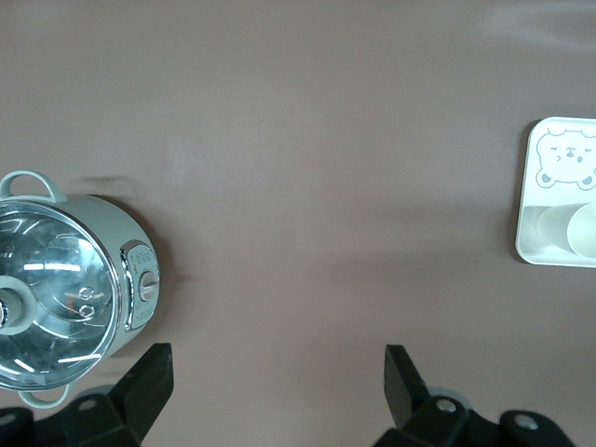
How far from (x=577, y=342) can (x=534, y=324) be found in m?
0.077

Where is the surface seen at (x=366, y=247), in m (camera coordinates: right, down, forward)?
(0.102, 0.031, 0.564)

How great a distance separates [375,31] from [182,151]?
33.9 cm

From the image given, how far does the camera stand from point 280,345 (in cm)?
58.3

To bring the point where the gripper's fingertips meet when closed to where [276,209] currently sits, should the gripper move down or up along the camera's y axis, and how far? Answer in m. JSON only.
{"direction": "up", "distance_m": 0.091}

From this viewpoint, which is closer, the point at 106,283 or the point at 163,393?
the point at 163,393

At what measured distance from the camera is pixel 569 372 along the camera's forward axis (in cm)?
57.9

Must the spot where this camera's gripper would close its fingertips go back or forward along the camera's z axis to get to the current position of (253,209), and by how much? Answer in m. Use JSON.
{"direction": "forward", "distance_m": 0.396}

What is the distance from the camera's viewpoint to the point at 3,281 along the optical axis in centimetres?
40.0

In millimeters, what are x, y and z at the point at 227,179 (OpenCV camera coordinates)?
(-113, -74, 556)

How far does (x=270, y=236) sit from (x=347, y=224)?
121 mm

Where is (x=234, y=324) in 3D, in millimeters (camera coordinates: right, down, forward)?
(-107, 156, 581)

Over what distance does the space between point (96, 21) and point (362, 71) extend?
40.4 cm

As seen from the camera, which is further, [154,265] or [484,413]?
[484,413]

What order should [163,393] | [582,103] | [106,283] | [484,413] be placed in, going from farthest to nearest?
[484,413]
[582,103]
[106,283]
[163,393]

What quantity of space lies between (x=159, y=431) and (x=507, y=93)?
2.545 feet

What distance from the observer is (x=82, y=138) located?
1.812ft

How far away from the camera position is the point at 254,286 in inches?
22.58

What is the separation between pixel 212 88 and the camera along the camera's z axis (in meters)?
0.541

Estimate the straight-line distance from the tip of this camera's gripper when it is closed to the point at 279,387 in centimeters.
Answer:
47.2

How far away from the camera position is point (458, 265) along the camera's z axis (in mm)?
564

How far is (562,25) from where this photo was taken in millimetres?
524

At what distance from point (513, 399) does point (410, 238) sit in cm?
32.0

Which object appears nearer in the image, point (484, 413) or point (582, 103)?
point (582, 103)

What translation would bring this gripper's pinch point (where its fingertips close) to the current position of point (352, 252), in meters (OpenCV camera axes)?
(0.091, -0.023, 0.401)

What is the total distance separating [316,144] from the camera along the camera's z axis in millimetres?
548

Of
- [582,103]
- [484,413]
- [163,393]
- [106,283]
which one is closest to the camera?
[163,393]
